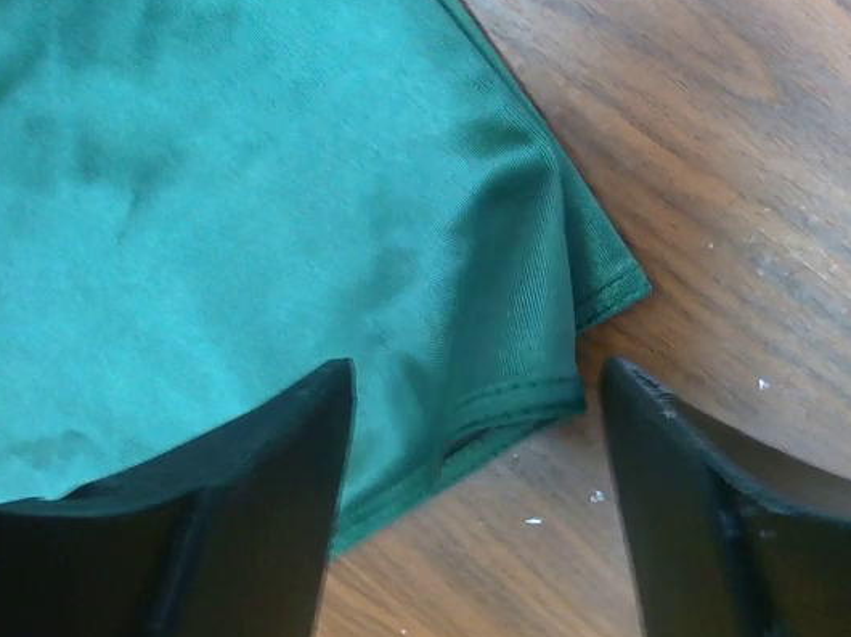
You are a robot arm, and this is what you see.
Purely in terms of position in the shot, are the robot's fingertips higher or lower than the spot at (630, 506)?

higher

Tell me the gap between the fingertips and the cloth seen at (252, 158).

~0.081 metres

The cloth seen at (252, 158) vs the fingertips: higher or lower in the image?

higher

